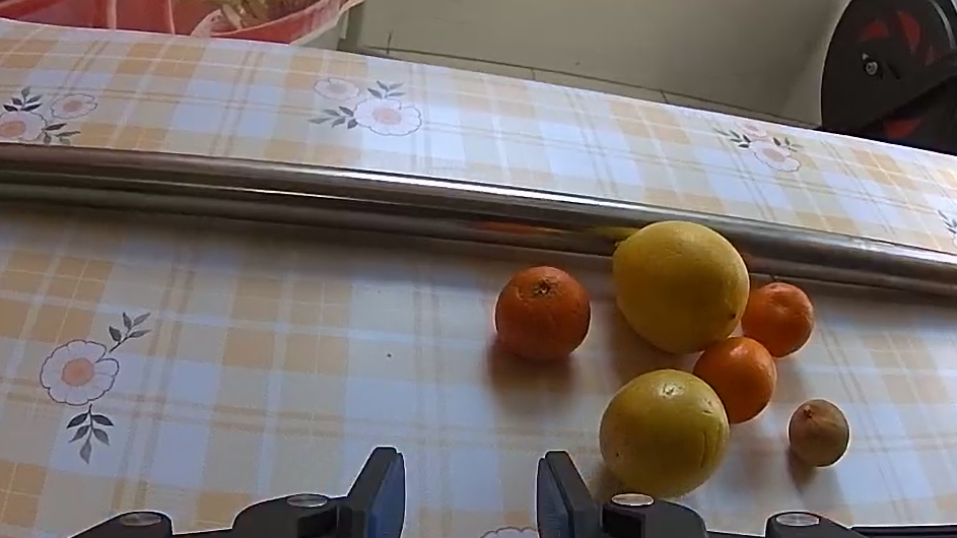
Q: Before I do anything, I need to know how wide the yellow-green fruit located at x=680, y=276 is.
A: Maybe 5.9 cm.
